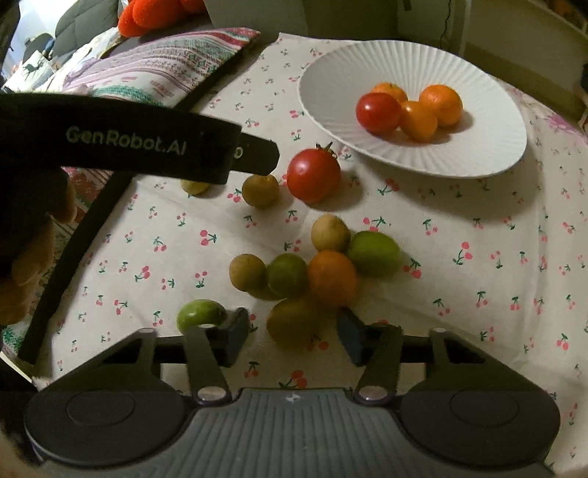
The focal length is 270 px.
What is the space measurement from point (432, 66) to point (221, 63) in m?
0.261

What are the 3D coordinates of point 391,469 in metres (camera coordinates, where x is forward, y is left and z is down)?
(0.034, -0.017, 0.038)

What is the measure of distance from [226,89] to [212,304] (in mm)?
276

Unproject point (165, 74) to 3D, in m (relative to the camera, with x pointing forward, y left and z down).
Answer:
(0.262, 0.157, -0.218)

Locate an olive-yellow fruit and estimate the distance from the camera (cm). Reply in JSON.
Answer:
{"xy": [292, 324], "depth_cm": 15.2}

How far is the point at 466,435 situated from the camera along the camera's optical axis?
0.037 m

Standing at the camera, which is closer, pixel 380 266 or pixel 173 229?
pixel 380 266

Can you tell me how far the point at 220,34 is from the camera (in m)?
0.300

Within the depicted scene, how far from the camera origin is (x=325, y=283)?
15.2 cm

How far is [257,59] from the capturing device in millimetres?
317

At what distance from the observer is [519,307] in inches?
5.60

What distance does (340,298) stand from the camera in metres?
0.153

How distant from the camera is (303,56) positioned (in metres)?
0.300

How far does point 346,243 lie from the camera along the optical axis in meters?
0.172

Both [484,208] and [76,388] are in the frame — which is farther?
[484,208]

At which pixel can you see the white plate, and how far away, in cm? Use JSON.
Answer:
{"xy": [489, 121], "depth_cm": 18.2}

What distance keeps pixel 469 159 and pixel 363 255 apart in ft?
0.374

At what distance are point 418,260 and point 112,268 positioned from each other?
0.258 meters

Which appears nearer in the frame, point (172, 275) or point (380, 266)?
point (380, 266)
